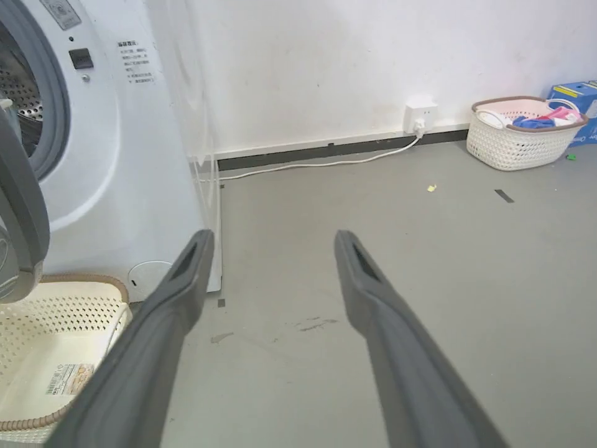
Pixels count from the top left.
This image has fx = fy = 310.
Please report the distance between the lens and the basket near 25,348.
(A) 80 millimeters
(B) 282 millimeters
(C) 150 millimeters
(D) 529 millimeters
(D) 529 millimeters
Can you tell how far pixel 568,296 is from the camera?
(A) 1045 millimeters
(B) 662 millimeters
(C) 1649 millimeters
(B) 662 millimeters
At what distance from the camera does pixel 504,310 appear?
(A) 371 millimeters
(B) 638 millimeters
(B) 638 millimeters
How far does pixel 464,288 lie from the point of view of this shot?
(A) 422 millimeters
(B) 679 millimeters
(B) 679 millimeters
From where this photo was taken, how far away is pixel 528,64?
(A) 566 millimeters
(B) 1030 millimeters
(C) 1875 millimeters
(D) 3413 millimeters
(B) 1030 millimeters
Of pixel 290,368 and pixel 329,224, which one is farther from the camera?
(A) pixel 290,368
(B) pixel 329,224
(B) pixel 329,224
What is the depth value of pixel 99,214?
(A) 452 millimeters
(B) 242 millimeters
(A) 452 millimeters
